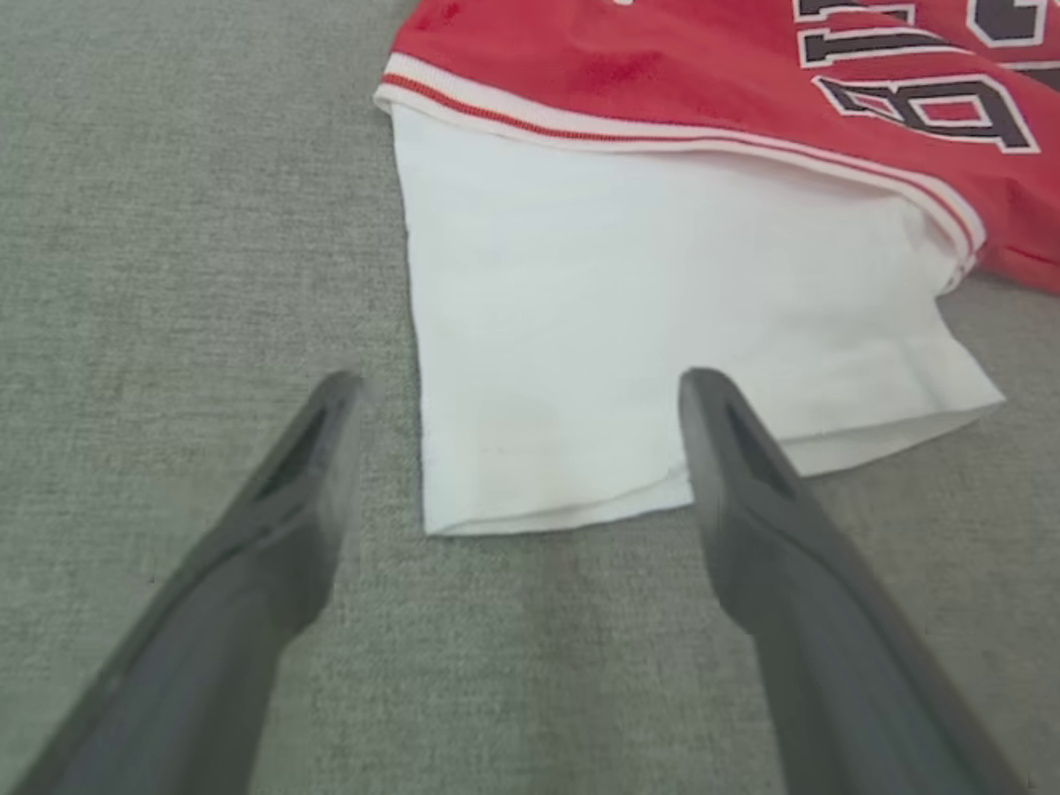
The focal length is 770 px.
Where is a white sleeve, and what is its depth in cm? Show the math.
Location: (643, 293)
Edge pixels: (412, 322), (961, 278)
Size in the image = √((961 − 412)² + (322 − 278)²) = 551 px
True size ≈ 13.2 cm
Distance from the camera = focal length × true size / size in the image = 770 × 13.2 / 551 = 18.4 cm
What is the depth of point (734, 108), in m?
0.219
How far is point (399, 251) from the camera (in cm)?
18.3
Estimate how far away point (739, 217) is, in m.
0.188
